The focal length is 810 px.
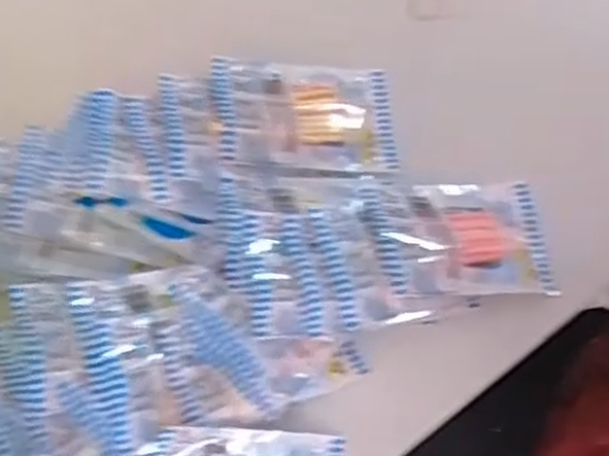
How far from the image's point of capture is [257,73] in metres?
0.45

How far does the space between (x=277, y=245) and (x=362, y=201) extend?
5.6 centimetres

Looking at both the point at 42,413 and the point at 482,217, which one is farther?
the point at 482,217

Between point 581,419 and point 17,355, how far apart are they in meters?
0.33

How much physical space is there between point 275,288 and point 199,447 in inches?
3.35

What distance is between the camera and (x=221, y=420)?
0.39 metres

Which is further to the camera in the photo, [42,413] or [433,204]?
[433,204]

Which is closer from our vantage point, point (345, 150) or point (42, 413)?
point (42, 413)

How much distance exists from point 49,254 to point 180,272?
2.77 inches

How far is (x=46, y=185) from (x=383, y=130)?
0.20m

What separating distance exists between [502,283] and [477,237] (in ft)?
0.09

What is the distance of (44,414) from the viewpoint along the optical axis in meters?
0.36

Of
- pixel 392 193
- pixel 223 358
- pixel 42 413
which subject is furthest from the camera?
pixel 392 193

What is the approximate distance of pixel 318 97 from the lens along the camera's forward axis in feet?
1.53

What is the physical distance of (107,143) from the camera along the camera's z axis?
1.372ft

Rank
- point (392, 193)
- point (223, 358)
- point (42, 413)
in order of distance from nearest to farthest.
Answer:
point (42, 413) < point (223, 358) < point (392, 193)

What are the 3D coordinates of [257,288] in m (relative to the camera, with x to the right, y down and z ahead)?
(-0.024, 0.030, 0.403)

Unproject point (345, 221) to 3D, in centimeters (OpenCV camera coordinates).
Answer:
(2.1, -0.3, 42.1)

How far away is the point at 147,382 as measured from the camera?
37.7cm

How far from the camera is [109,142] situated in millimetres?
419

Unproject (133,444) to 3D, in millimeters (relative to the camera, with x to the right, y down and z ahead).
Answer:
(-80, 101, 370)

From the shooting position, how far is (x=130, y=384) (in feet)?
1.23

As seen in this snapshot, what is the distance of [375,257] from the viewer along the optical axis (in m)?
0.41
